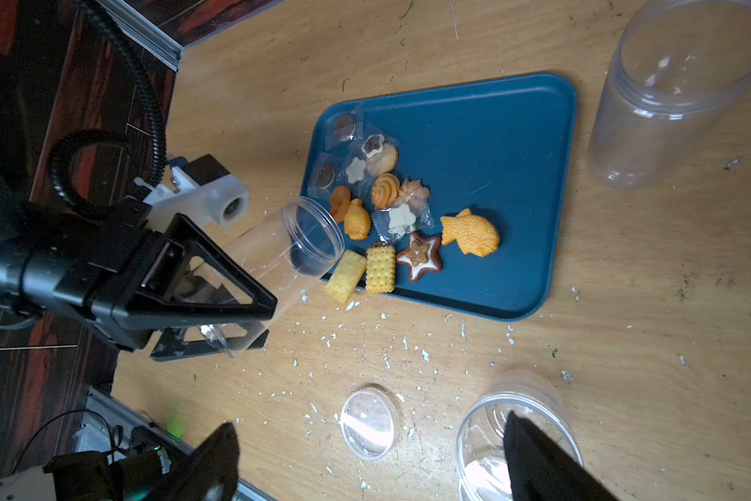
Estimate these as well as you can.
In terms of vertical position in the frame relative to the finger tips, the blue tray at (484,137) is further up.
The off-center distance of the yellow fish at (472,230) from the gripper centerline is 0.096 m to the right.
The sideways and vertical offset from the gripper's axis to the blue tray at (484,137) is 0.116 m to the right and 0.060 m up.
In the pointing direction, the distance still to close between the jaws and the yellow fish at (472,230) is 0.207 m.
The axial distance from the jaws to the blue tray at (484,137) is 0.270 m.
